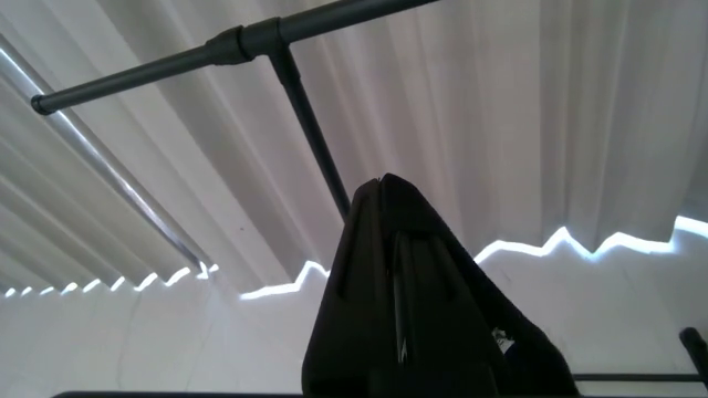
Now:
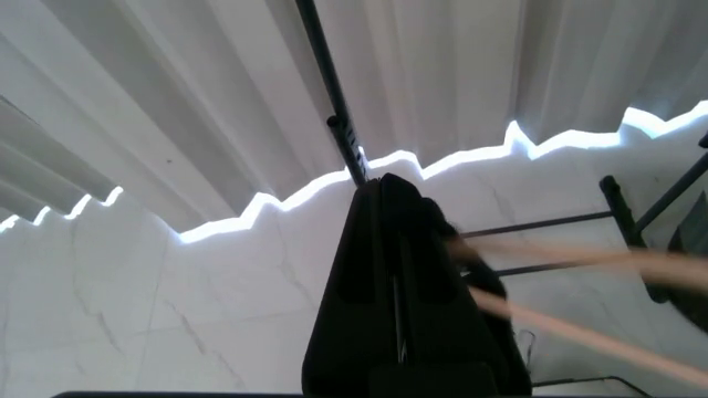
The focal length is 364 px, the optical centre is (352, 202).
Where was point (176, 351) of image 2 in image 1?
out of view
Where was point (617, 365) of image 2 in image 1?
out of view
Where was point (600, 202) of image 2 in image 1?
[681, 359]
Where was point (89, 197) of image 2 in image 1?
[155, 276]
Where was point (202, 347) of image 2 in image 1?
out of view
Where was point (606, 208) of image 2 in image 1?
[692, 369]
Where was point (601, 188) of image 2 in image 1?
[681, 341]
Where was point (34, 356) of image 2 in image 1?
out of view
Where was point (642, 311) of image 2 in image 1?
out of view
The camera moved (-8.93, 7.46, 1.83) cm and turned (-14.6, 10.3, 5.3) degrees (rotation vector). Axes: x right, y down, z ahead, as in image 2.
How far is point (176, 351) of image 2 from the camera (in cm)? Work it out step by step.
In image 1: out of view, so can't triangulate
Depth by eye ≈ 122.5 cm
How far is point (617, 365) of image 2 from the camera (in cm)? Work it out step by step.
In image 1: out of view, so can't triangulate
Depth by eye ≈ 96.1 cm
